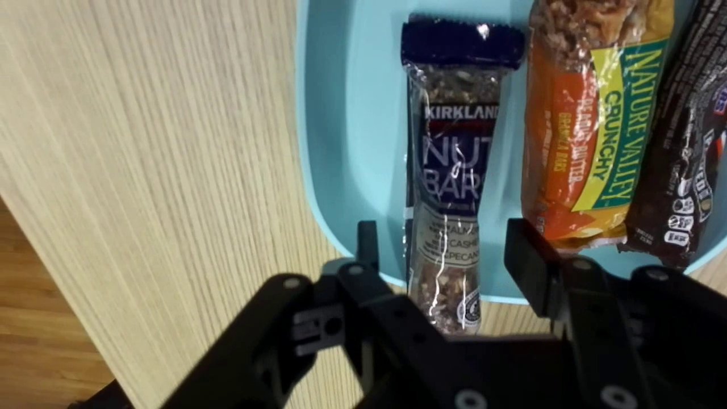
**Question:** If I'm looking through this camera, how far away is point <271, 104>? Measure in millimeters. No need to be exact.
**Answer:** 193 millimetres

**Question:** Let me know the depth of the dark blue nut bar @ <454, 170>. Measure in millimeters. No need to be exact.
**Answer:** 166 millimetres

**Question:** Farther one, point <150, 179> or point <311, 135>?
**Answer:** Point <150, 179>

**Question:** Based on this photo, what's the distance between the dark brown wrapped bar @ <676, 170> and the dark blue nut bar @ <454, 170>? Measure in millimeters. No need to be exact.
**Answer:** 81 millimetres

